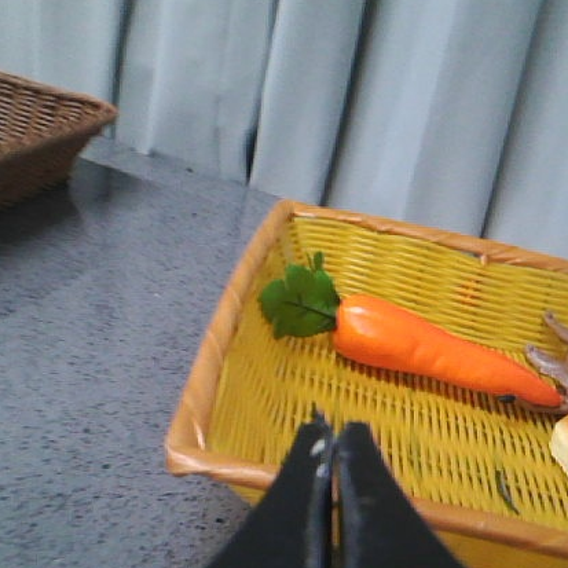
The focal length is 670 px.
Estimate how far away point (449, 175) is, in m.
0.633
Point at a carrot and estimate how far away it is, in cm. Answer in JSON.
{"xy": [378, 334], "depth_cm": 39.5}
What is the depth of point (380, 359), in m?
0.400
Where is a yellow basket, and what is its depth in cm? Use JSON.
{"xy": [464, 453], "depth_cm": 36.2}
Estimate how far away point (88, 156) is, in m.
0.658
